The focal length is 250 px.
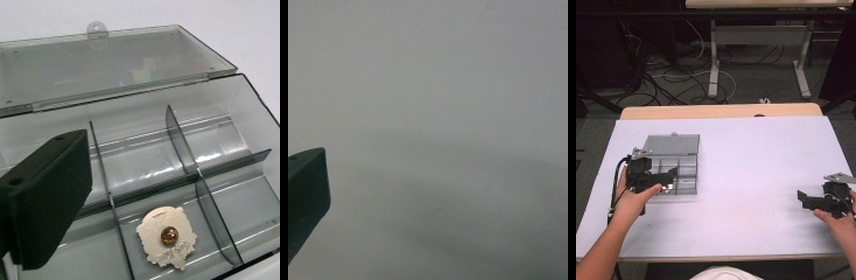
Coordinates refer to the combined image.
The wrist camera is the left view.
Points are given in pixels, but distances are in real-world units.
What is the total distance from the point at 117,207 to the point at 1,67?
15.3 centimetres

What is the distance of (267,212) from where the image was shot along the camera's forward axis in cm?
17.2

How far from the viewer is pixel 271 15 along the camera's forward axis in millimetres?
313

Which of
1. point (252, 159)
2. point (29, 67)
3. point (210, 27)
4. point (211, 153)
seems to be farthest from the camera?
point (210, 27)

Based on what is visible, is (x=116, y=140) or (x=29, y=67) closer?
(x=116, y=140)

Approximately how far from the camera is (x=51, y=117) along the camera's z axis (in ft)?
0.56

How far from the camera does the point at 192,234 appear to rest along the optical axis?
0.16 m

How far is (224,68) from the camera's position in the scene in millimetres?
199

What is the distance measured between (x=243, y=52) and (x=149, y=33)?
10.6 cm

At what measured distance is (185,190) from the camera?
0.18 m

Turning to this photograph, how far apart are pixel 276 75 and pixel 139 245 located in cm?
21.8

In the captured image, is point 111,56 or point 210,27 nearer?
point 111,56

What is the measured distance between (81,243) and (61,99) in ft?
0.29

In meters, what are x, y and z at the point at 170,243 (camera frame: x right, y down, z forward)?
(0.020, 0.065, 0.157)

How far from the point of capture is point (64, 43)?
26.0 cm

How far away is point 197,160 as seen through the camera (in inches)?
7.68

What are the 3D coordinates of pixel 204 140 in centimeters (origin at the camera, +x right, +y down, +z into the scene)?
(5.4, 0.1, 20.5)

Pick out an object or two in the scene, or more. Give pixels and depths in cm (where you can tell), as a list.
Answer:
- clear smoky plastic organizer box (261, 116)
- gold pin (168, 238): 15.8 cm
